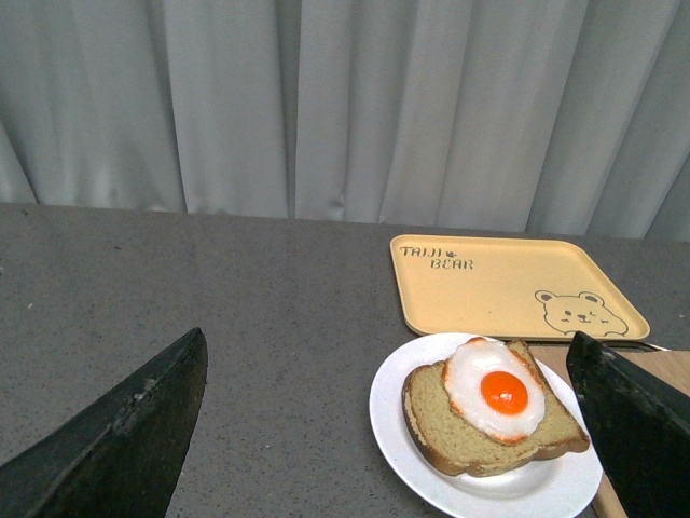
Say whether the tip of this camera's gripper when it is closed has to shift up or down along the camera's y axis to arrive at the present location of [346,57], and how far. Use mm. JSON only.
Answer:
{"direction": "up", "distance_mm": 302}

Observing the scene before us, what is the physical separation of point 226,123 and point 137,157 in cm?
16.4

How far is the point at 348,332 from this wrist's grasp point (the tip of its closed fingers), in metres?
0.413

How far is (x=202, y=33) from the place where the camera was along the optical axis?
574 millimetres

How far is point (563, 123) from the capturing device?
0.663 metres

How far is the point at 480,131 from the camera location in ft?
2.126

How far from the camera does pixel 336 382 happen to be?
0.445 m

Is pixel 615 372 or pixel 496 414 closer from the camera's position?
pixel 615 372

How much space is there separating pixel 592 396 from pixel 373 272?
534mm

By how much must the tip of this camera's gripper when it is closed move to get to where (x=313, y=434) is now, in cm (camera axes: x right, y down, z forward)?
(-3.9, 13.6, 29.0)

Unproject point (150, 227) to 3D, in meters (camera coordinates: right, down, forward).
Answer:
(-0.314, -0.062, 0.693)

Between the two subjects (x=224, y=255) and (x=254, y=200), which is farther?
(x=254, y=200)

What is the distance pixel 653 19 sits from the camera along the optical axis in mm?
565

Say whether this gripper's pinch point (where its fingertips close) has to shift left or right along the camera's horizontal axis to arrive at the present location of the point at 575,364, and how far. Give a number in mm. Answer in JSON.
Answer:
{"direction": "right", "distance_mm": 42}

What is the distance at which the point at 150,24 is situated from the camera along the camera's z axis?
1.909 feet

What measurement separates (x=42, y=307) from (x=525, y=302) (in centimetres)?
61.7

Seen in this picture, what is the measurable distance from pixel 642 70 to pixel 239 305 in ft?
2.098

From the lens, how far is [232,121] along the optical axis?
64.4cm

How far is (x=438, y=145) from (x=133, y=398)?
641 millimetres

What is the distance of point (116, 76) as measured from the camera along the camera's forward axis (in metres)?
0.605

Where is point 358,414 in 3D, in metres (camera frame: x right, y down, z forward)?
(0.014, 0.143, 0.412)

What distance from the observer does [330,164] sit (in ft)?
2.227

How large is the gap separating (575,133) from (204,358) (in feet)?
2.373

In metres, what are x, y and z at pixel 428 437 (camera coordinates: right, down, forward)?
(0.071, 0.146, 0.364)

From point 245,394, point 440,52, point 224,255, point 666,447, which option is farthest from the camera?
point 224,255

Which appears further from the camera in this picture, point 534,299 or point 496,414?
point 534,299

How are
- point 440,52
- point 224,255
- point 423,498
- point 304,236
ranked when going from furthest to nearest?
1. point 304,236
2. point 224,255
3. point 440,52
4. point 423,498
